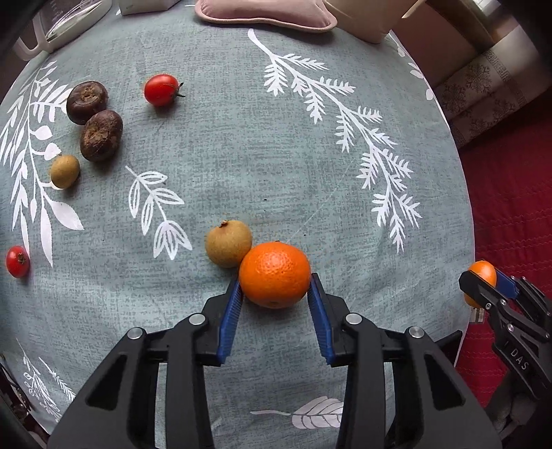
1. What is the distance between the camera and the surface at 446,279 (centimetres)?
approx. 17.4 centimetres
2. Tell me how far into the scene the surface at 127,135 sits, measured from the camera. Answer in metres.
approx. 0.125 metres
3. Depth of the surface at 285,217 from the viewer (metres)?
approx. 0.145 metres
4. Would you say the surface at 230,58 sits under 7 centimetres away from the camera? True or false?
false
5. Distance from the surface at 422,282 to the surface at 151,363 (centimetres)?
approx. 22.3 centimetres
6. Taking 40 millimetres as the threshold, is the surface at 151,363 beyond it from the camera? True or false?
true
